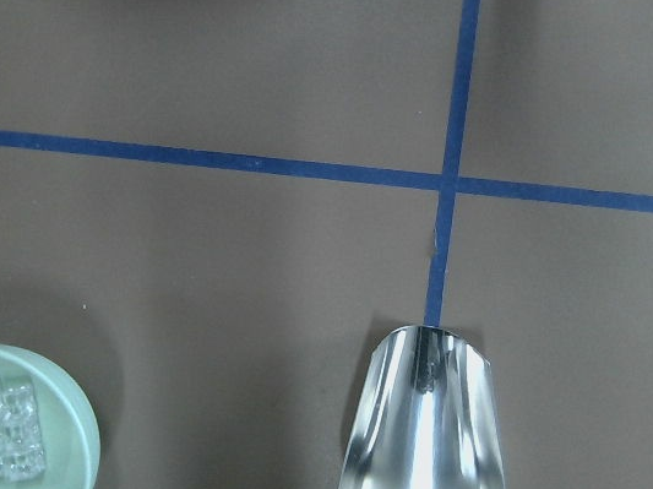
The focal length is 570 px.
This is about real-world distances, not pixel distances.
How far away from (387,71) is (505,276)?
0.14 meters

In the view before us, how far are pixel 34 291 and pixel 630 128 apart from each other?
1.256 ft

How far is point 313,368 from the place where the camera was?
1.175ft

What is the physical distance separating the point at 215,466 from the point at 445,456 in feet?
0.48

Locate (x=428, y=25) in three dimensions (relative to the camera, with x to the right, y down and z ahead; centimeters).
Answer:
(6.1, -13.2, 34.1)

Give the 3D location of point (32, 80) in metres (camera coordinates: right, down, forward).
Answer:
(-0.183, -0.102, 0.352)

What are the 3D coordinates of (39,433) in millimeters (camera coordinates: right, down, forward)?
(-184, 121, 362)

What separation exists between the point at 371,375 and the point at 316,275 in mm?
70

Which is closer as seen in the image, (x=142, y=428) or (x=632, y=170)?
(x=632, y=170)

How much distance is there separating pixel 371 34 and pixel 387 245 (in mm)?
128

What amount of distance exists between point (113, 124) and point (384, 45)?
173 millimetres

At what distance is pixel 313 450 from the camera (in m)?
0.36

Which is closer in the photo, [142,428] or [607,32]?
[607,32]

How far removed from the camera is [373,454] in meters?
0.34

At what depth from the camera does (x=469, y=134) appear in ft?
1.13

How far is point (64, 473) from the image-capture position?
0.36m

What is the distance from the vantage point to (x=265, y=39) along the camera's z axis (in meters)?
0.34

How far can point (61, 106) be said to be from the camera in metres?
0.35

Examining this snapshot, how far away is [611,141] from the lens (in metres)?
0.34

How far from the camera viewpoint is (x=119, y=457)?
0.37 meters
